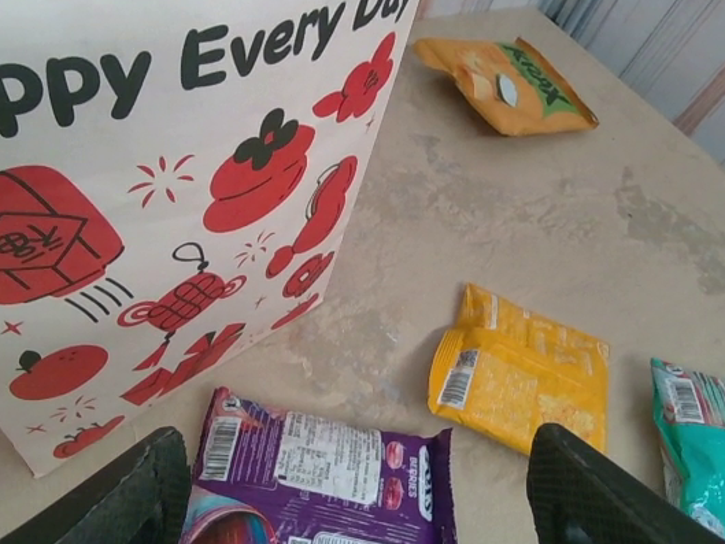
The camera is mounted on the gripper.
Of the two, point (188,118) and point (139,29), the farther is point (188,118).
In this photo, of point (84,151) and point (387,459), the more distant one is point (387,459).
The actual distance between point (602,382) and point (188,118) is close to 352mm.
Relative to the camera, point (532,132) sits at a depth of 574mm.
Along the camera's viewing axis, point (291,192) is 235mm out.
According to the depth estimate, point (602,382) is 394mm from the camera.
